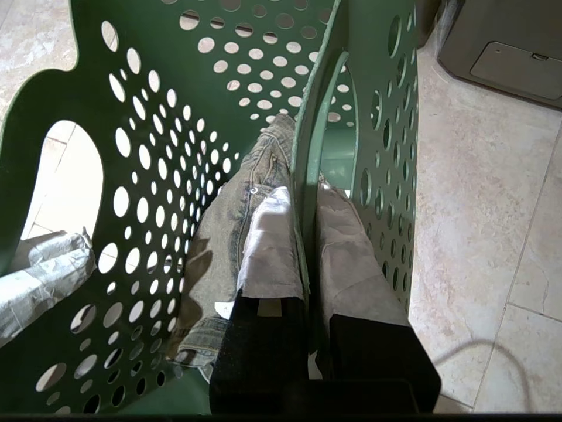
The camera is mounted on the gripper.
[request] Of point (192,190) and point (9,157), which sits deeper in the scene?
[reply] point (192,190)
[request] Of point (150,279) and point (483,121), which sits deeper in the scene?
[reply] point (483,121)
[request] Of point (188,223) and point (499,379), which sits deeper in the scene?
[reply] point (499,379)
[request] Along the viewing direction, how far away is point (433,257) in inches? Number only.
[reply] 28.7
